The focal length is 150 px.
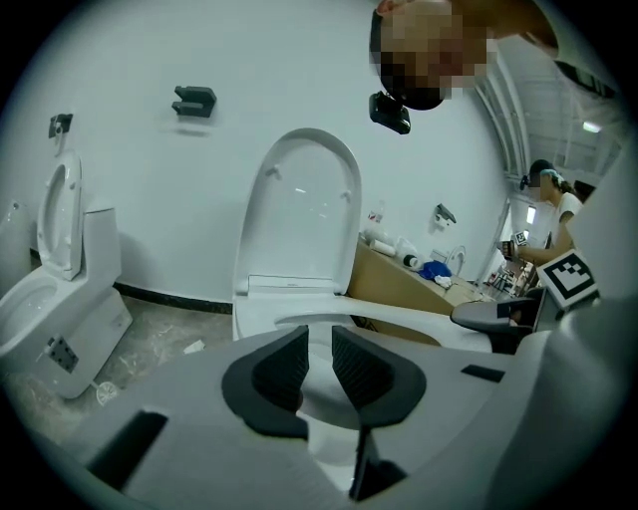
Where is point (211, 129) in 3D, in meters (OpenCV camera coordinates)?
(-0.446, -0.521, 0.448)

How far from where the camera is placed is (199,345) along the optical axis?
0.566 meters

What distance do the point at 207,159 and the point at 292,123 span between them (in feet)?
1.313

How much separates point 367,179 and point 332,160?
370 mm

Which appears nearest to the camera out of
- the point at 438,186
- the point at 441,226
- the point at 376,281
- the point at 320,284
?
the point at 376,281

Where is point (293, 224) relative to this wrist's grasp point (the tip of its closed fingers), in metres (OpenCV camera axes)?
(-0.084, -0.144, 0.350)

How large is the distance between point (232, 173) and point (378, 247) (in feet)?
2.212

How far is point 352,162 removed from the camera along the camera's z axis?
46.7 cm

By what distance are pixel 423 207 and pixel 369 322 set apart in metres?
0.964

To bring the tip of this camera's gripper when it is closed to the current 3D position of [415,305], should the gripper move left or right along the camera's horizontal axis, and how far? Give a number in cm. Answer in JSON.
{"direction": "right", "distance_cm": 23.8}

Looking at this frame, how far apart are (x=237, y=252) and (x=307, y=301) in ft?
0.841

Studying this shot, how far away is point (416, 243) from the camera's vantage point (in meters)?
1.063

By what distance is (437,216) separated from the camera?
40.05 inches

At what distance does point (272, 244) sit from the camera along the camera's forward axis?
44.6cm

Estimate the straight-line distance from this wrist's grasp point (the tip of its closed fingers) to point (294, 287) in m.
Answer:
0.374

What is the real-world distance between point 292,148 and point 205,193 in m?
0.443

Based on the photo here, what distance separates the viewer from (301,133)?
380mm

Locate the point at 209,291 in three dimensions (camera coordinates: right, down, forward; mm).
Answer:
(-595, 209, 715)

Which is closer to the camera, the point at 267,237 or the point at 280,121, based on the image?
the point at 267,237

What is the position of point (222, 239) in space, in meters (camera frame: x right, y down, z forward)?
(-0.451, -0.067, 0.645)

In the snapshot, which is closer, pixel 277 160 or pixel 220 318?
pixel 277 160

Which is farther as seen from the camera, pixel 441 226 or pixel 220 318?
pixel 441 226

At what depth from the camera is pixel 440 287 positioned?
387 millimetres

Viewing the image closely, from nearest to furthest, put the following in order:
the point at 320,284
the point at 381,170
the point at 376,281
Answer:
the point at 376,281
the point at 320,284
the point at 381,170

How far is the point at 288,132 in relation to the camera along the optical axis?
0.351 metres

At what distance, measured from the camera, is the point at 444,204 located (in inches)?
40.38

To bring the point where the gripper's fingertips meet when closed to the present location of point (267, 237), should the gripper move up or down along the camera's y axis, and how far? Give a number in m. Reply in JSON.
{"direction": "up", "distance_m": 0.101}
